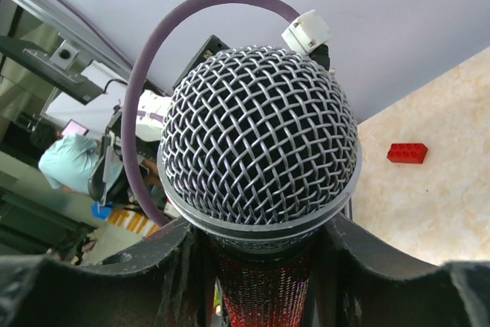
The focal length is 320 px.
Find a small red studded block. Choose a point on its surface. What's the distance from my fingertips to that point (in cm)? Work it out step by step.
Where the fingertips would meet: pixel (266, 195), depth ≈ 14.9 cm
Small red studded block: pixel (409, 152), depth ≈ 55.7 cm
Ahead = object depth - fingertip depth = 55.7 - 14.9 = 40.8 cm
Right of the fingertips ≈ 23.8 cm
Down from the fingertips ≈ -1.7 cm
Total distance = sqrt(ahead^2 + right^2 + down^2) = sqrt(40.8^2 + 23.8^2 + (-1.7)^2) = 47.3 cm
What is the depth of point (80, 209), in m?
4.128
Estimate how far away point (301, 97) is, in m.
0.081
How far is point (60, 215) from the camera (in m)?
4.044
